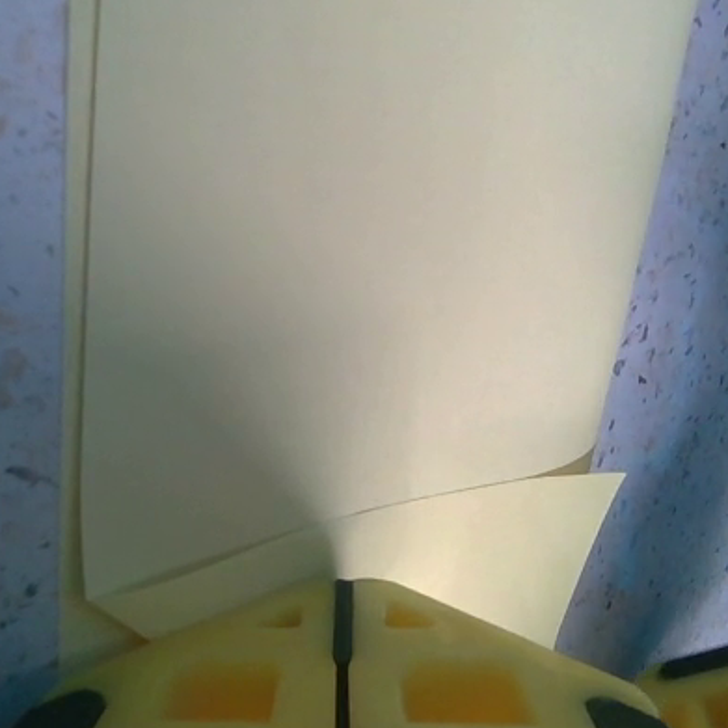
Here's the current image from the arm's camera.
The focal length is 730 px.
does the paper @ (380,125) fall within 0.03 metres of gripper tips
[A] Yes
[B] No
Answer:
[B]
